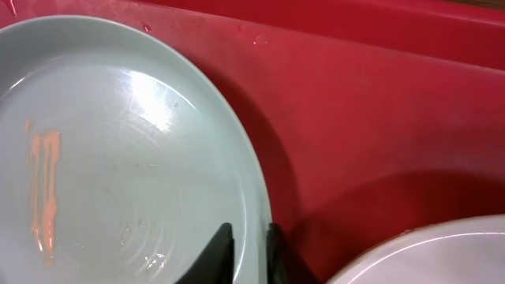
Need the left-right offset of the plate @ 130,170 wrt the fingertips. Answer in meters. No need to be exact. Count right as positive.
-0.06
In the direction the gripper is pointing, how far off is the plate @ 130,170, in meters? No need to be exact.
0.04
